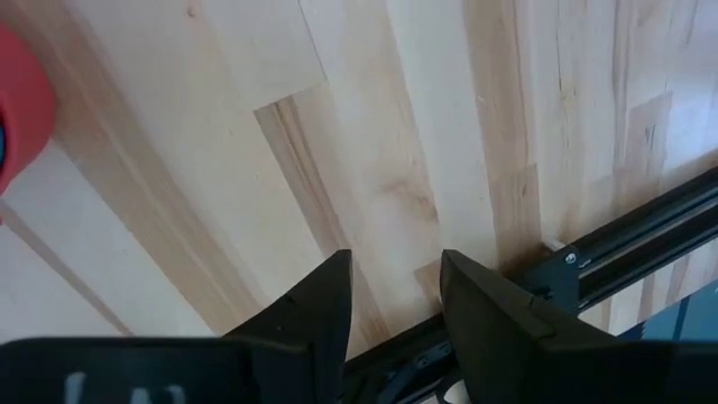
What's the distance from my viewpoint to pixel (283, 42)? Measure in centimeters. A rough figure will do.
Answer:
18 centimetres
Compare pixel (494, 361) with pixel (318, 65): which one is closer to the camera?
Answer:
pixel (494, 361)
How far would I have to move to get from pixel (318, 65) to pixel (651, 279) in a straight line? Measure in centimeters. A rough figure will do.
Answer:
44 centimetres
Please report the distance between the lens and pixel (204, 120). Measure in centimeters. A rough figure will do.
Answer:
19 centimetres
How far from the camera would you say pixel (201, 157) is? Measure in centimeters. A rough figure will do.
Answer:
19 centimetres
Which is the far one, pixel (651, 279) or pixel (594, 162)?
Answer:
pixel (651, 279)
